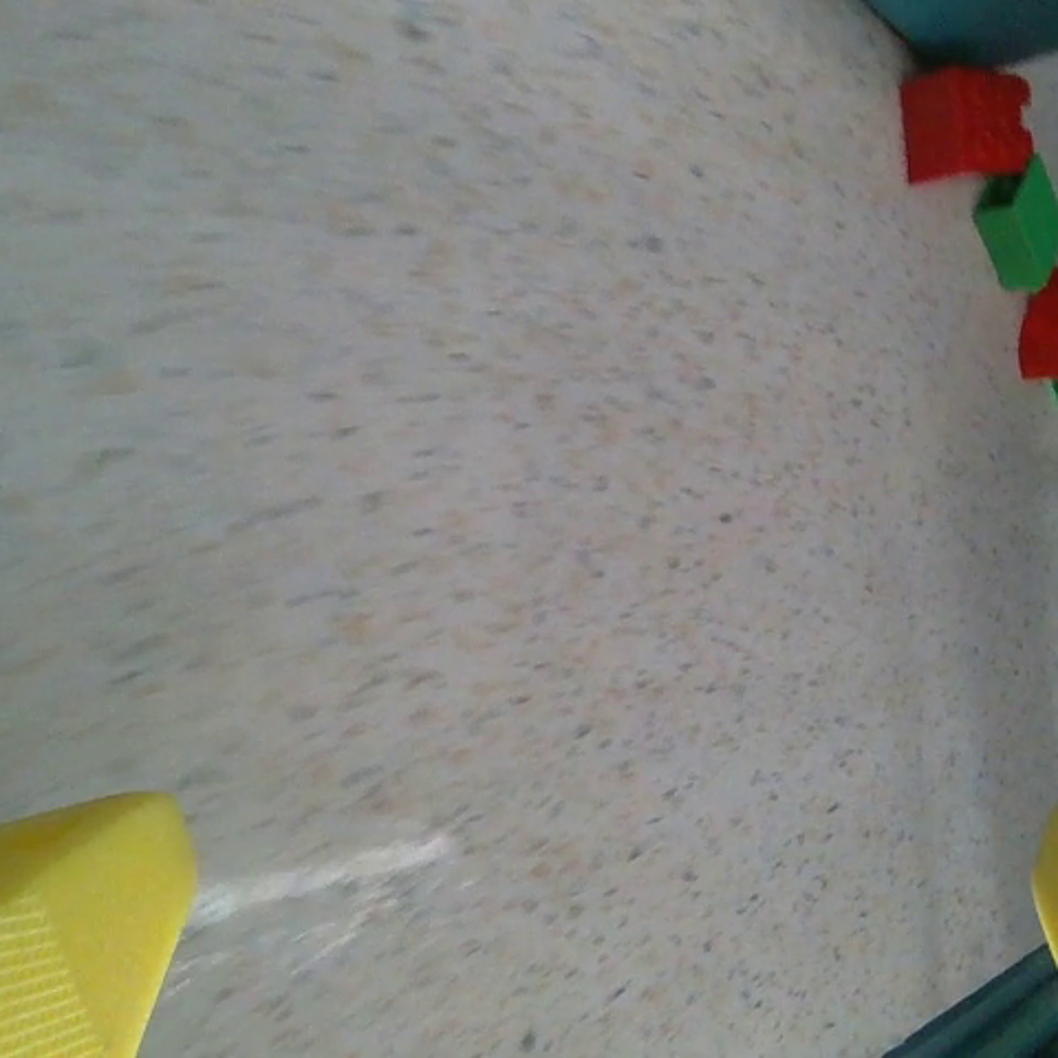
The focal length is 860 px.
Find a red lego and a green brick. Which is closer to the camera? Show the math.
Red lego: pixel (964, 126), depth ≈ 27.0 cm
Green brick: pixel (1019, 214), depth ≈ 30.8 cm
Comparison: 27.0 < 30.8
Closer to the camera: red lego
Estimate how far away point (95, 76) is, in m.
0.131
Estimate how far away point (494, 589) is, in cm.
18.6
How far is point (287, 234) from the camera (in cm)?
15.2
